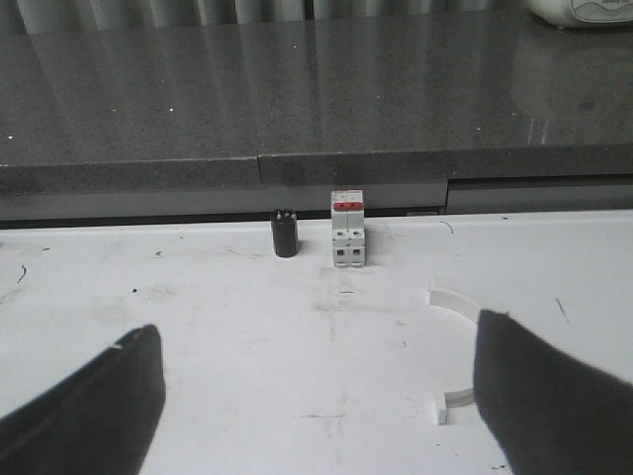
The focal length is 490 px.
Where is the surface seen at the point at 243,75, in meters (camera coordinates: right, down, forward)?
(-0.113, -0.245, 0.796)

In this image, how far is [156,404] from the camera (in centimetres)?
11.1

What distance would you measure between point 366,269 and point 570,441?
1.514 feet

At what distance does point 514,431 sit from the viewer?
10.0cm

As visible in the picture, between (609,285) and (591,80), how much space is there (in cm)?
33.1

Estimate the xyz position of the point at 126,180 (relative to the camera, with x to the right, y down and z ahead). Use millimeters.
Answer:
(-227, -55, 594)

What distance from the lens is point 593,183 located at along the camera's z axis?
1.909 ft

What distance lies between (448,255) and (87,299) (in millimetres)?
400

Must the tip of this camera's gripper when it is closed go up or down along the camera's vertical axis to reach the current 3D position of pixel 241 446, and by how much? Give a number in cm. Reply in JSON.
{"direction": "down", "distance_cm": 14.1}

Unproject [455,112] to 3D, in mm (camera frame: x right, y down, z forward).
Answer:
(183, -146, 629)

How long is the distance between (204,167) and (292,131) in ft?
0.398

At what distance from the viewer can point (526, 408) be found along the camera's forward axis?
0.094m

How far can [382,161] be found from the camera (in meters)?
0.565

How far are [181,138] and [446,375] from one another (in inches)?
16.58

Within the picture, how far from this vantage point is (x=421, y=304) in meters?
0.493

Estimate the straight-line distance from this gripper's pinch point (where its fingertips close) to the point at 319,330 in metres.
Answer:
0.366

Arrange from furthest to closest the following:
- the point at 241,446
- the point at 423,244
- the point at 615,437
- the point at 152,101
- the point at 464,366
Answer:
1. the point at 152,101
2. the point at 423,244
3. the point at 464,366
4. the point at 241,446
5. the point at 615,437

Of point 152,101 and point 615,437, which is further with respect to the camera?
point 152,101

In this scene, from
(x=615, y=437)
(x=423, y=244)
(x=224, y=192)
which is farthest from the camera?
(x=224, y=192)

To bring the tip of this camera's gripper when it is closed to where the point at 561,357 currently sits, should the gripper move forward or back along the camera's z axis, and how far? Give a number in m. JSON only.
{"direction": "back", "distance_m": 0.024}

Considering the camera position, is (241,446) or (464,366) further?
(464,366)

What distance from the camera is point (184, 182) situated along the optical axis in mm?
593

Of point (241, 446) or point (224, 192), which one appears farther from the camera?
point (224, 192)

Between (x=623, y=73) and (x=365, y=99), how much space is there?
1.201ft

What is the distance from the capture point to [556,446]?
84mm

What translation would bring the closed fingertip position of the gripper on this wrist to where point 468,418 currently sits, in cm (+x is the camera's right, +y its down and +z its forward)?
(12.0, 12.1, 27.4)

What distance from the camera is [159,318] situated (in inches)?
19.78
